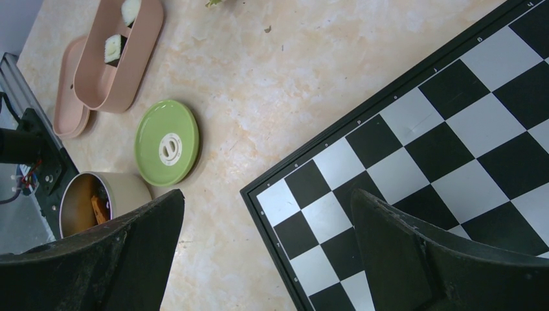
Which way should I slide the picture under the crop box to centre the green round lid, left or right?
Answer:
Right.
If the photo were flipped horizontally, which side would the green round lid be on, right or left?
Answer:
Right.
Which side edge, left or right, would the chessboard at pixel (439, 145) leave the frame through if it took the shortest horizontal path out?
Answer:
Right.
